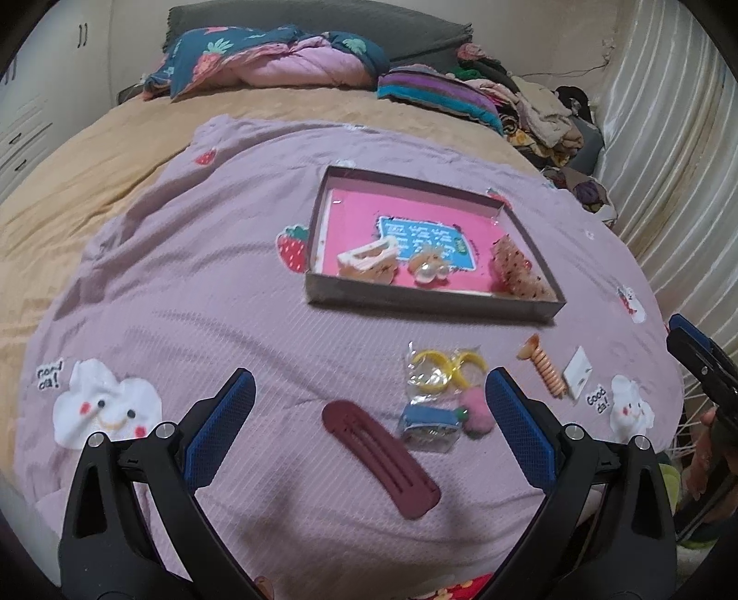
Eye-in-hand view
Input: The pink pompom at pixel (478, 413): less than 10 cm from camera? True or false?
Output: false
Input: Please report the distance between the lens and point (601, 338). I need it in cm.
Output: 31.2 cm
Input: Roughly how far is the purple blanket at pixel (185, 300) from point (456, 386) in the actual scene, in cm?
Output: 26.5 cm
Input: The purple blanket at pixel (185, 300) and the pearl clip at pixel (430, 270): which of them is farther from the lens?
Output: the pearl clip
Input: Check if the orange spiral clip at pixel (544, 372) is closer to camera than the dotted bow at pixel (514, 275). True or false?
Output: true
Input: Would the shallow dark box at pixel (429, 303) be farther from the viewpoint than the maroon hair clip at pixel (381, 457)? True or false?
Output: true
